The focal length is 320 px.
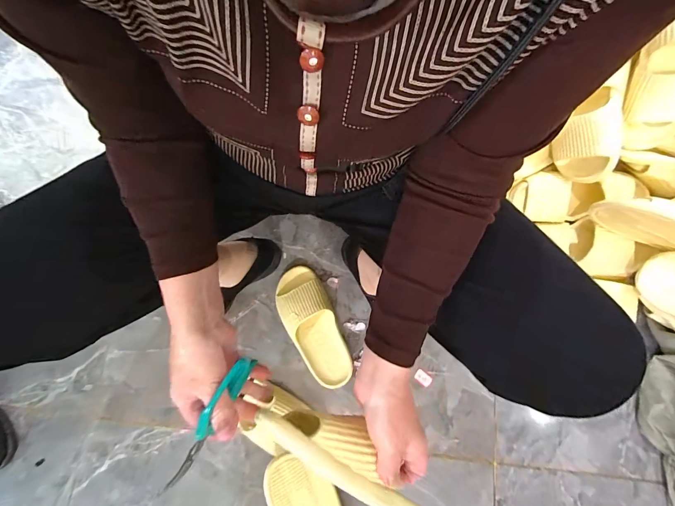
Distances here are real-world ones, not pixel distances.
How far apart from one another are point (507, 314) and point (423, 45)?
298 mm

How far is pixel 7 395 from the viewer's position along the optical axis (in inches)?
25.51

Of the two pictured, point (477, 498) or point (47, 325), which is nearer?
point (47, 325)

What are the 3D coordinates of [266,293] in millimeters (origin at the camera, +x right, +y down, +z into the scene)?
(-152, 87, 693)

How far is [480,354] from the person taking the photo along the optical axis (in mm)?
365

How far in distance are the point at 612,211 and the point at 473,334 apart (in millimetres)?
403

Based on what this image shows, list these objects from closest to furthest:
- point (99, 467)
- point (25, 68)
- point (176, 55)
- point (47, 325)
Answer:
point (176, 55), point (47, 325), point (99, 467), point (25, 68)

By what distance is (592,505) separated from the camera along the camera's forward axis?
0.63m

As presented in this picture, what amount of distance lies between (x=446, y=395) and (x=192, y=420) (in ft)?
1.68

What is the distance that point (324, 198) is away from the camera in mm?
386

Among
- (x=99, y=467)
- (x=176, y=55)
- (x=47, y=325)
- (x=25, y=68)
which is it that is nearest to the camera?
(x=176, y=55)

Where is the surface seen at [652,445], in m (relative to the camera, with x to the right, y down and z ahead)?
(0.640, 0.392, 0.655)

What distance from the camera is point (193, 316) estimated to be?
307 millimetres

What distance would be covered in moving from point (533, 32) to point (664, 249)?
67.2 centimetres

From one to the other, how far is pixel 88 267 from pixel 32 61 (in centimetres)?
66.4

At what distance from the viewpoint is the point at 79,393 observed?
0.65 meters

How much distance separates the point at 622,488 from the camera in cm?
63.4

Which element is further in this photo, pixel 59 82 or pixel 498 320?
pixel 59 82

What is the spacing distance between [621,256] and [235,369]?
28.44 inches

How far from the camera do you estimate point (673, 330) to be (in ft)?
2.08

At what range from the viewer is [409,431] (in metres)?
0.30

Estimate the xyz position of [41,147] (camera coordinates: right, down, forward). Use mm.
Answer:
(-598, -213, 650)
